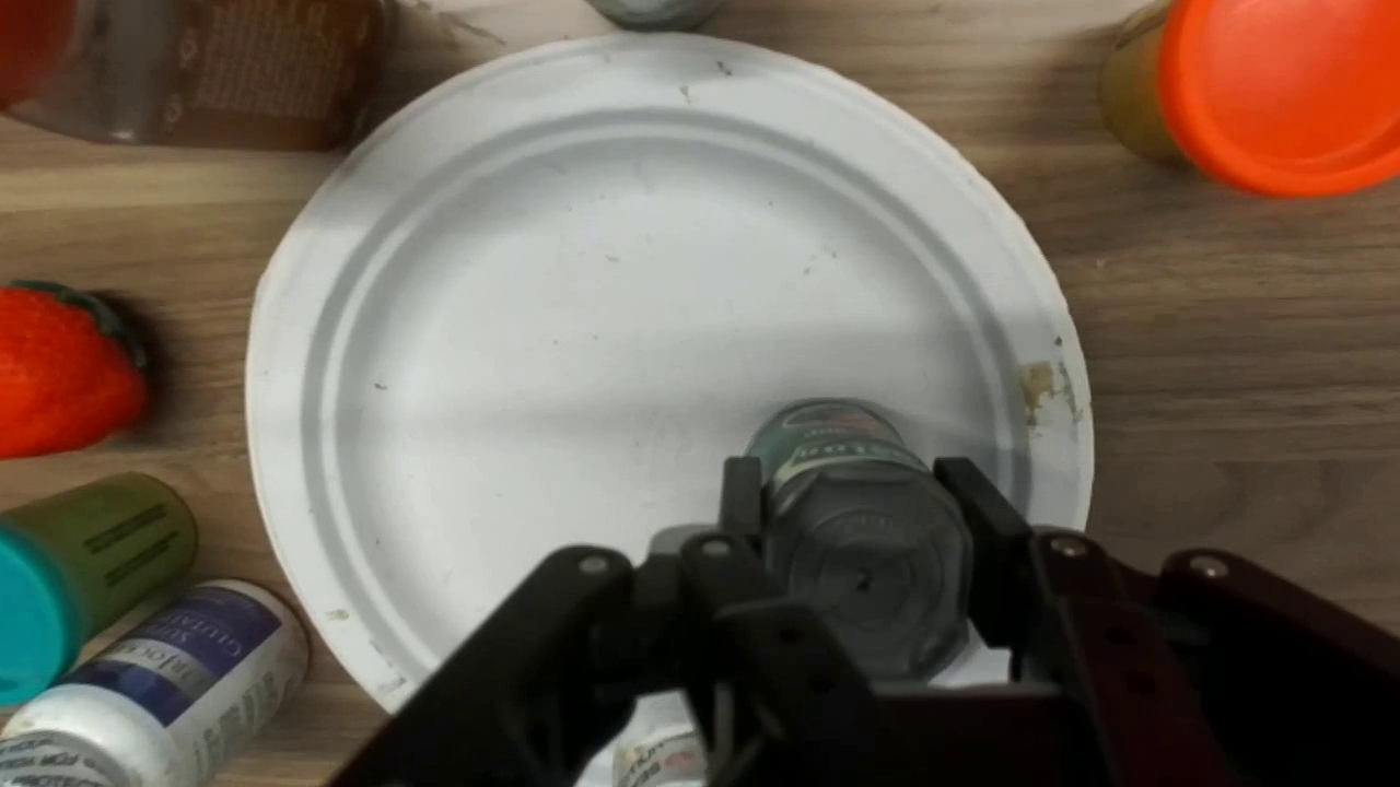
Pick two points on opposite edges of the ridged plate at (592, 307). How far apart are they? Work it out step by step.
Physical size ≈ 20.5 cm
Opposite edges: (248, 436), (1027, 230)
Size in pixels = sqrt((1027 - 248)^2 + (436 - 230)^2) = 806 px
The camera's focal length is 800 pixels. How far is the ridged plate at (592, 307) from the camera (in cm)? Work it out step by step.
Depth = focal length * physical size / size in pixels = 800 * 20.5 / 806 = 20.3 cm
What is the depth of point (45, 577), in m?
0.20
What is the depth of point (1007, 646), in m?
0.14
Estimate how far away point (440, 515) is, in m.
0.24
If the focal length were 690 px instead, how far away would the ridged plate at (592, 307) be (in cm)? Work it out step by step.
Depth = focal length * physical size / size in pixels = 690 * 20.5 / 806 = 17.5 cm
